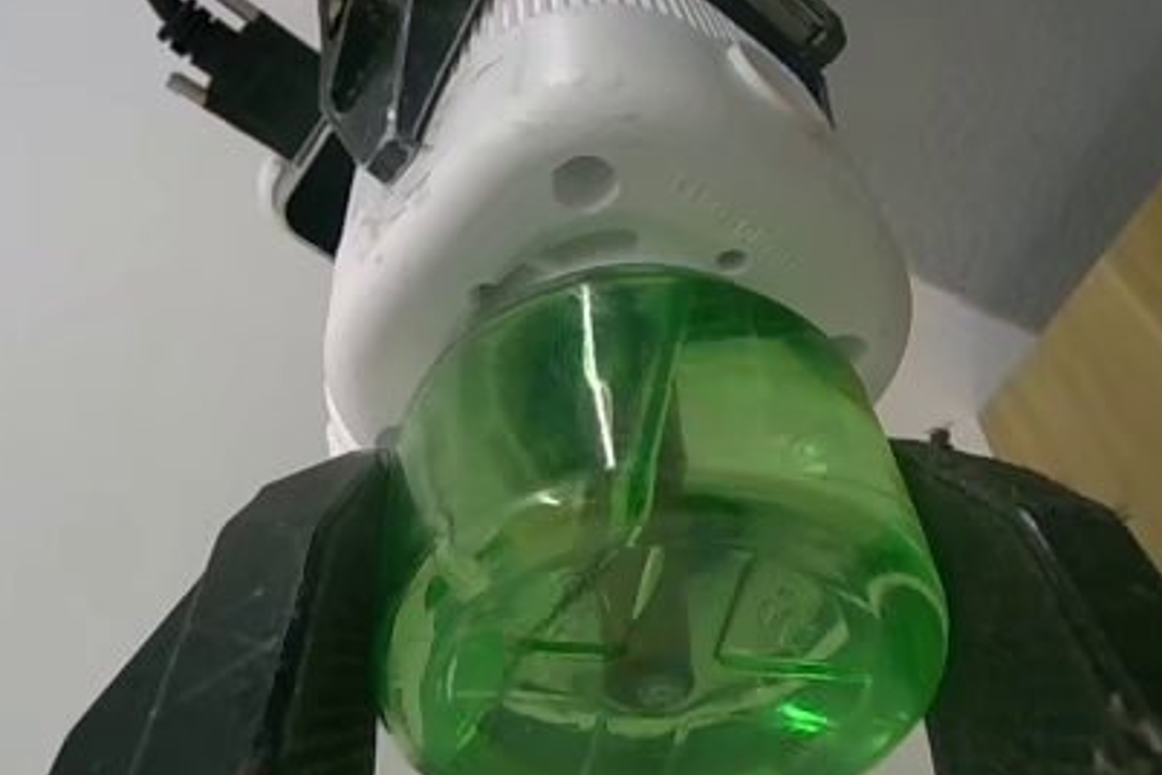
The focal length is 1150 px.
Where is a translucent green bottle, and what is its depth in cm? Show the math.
Location: (669, 620)
Edges: (391, 553), (926, 553)
Span in the image = 926 - 391 = 535 px
True span: about 3.8 cm
Distance = focal length * true span / span in the image = 1150 * 3.8 / 535 = 8.2 cm
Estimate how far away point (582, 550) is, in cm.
7.8
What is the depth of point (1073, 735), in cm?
6.8
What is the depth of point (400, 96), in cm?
11.5
